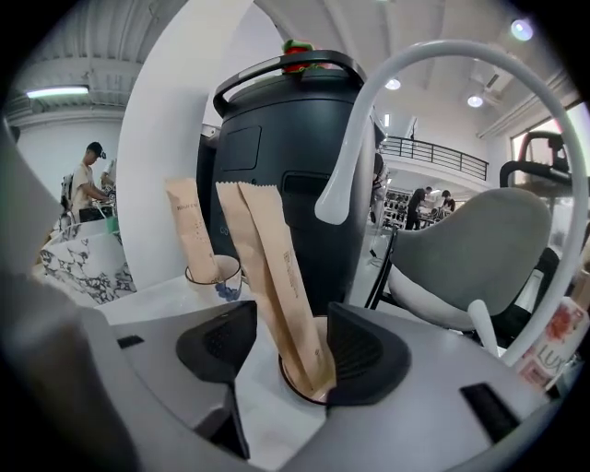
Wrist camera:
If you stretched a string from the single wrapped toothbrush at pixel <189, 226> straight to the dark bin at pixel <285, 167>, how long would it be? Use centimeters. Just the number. 23.7
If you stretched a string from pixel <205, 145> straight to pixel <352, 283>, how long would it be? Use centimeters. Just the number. 93.7
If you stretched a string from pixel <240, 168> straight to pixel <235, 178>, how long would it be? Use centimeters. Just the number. 3.3
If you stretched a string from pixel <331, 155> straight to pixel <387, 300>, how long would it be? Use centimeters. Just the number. 51.0
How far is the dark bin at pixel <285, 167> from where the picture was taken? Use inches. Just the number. 12.1
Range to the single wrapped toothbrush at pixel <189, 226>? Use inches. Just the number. 6.4
